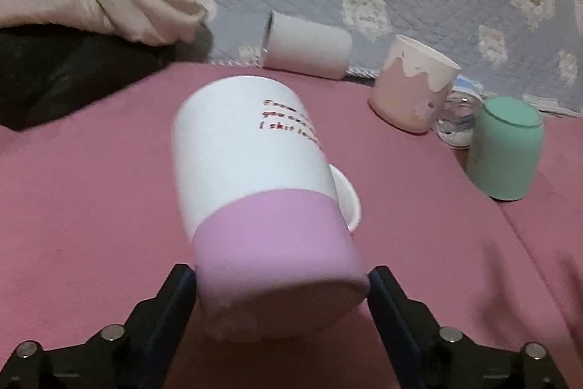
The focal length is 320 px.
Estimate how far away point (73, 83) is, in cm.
24.4
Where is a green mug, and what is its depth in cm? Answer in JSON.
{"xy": [508, 134], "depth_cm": 25.2}
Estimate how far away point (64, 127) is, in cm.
22.8
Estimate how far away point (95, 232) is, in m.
0.155
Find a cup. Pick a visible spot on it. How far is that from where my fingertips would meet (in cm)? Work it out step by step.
Where the fingertips would meet: at (276, 270), depth ≈ 13.1 cm
Cup: at (275, 256), depth ≈ 9.0 cm
Forward = object depth − fingertip depth = 9.0 − 13.1 = -4.1 cm
Right of the fingertips ≈ 0.0 cm
Down from the fingertips ≈ -1.5 cm
Distance = √(forward² + right² + down²) = √((-4.1)² + 0.0² + (-1.5)²) = 4.4 cm
